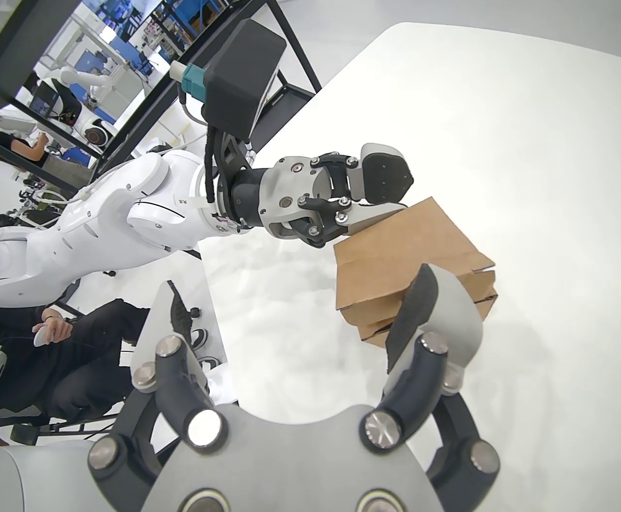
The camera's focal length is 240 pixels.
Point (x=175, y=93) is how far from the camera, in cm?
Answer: 61.4 centimeters
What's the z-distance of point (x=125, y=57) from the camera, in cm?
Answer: 261.7 centimeters
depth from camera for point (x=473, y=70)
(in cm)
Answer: 31.8 centimeters
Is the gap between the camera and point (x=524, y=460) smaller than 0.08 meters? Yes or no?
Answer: No
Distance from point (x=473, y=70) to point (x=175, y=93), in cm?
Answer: 69.4 centimeters
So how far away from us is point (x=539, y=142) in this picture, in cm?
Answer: 23.9 centimeters
